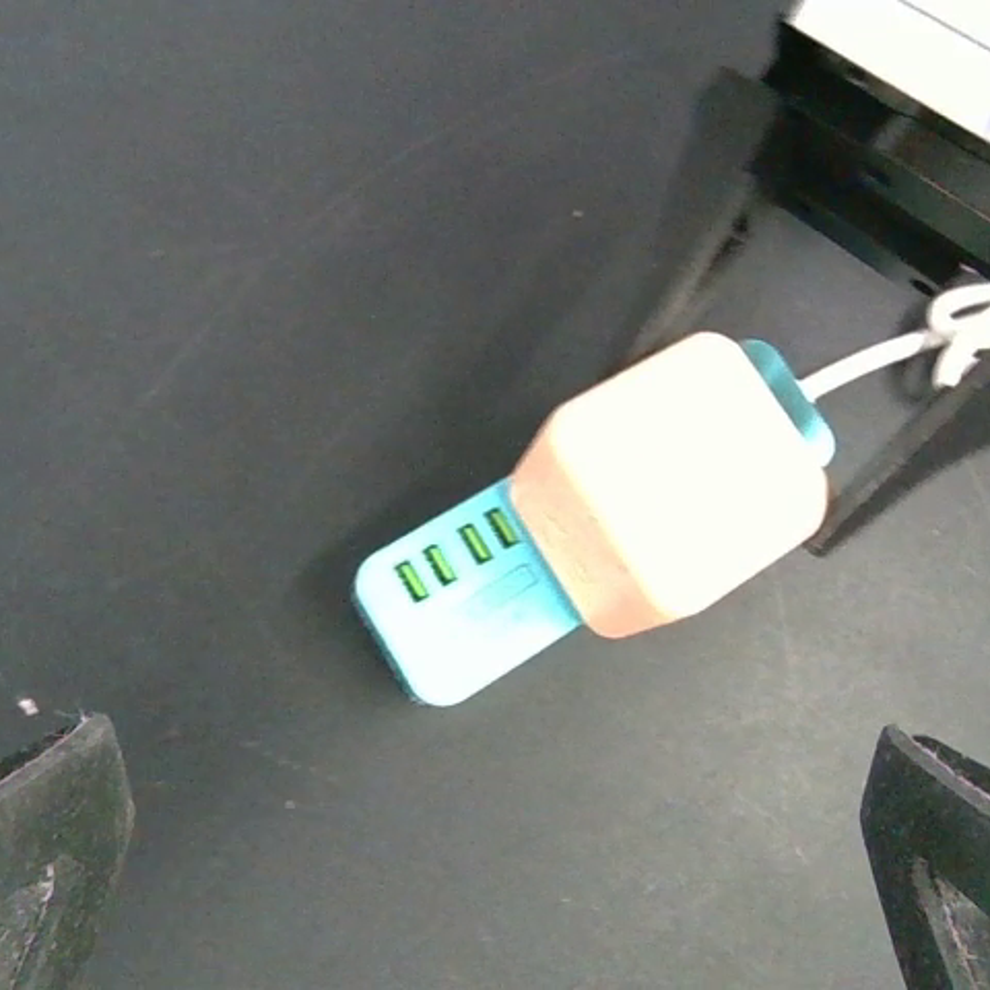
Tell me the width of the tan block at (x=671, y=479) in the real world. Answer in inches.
2.7 in or so.
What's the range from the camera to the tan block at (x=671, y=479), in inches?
Depth: 7.3 in.
